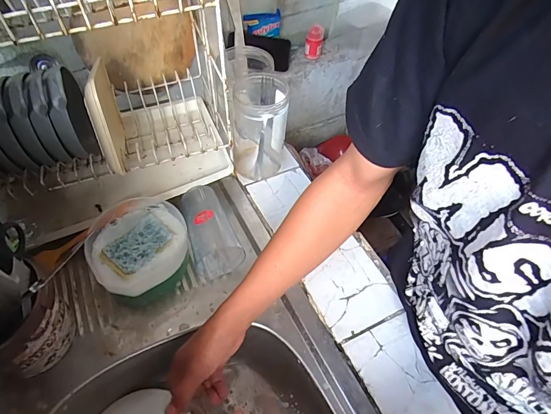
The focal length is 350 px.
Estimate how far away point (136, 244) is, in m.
0.502
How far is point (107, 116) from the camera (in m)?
0.566
